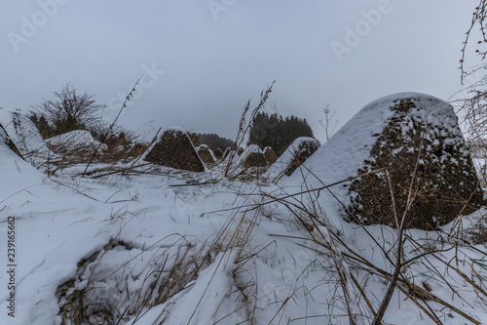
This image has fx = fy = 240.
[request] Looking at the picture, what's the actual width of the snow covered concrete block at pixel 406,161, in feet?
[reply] 4.1 ft
